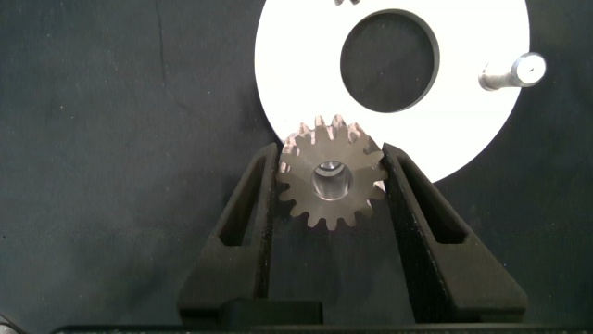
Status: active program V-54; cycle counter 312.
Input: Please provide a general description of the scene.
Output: Two black gripper fingers extend from the bottom of the view, with a grey toothed gear between their tips. Beyond the gear, a white round plate with a large hole and an upright metallic pin rests on a dark, lightly scratched surface.
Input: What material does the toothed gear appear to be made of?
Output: Grey metal, apparently.
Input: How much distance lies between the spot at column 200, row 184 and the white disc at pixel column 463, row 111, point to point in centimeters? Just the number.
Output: 15.0
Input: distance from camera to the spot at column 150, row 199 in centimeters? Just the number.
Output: 18.0
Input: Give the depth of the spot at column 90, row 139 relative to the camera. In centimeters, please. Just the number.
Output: 17.3
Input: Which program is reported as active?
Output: The active program is V-54.
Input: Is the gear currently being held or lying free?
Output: The gear appears to be held between the two gripper fingers.
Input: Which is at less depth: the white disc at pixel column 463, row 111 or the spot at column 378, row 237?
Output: white disc at pixel column 463, row 111
